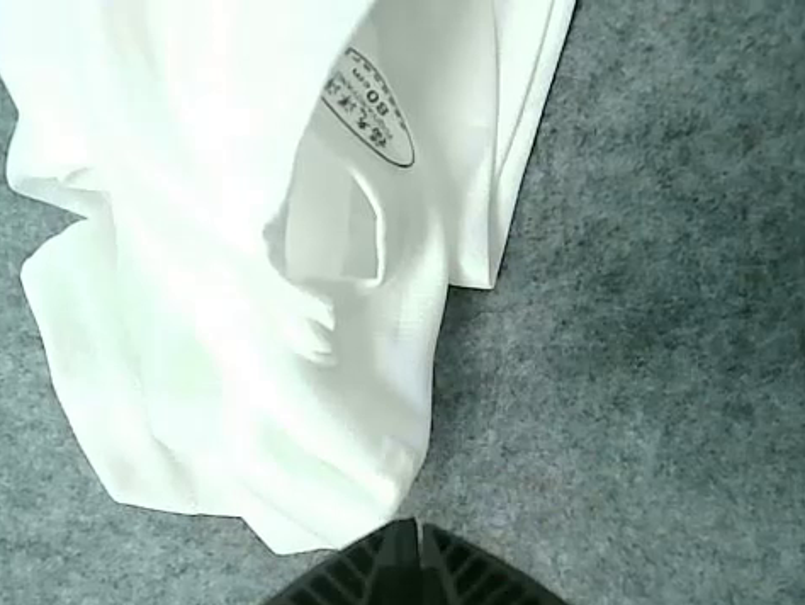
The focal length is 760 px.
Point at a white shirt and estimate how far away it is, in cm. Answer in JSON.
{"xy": [228, 274], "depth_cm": 14.6}
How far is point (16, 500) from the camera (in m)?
0.23
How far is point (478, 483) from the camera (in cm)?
20.7
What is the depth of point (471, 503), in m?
0.21
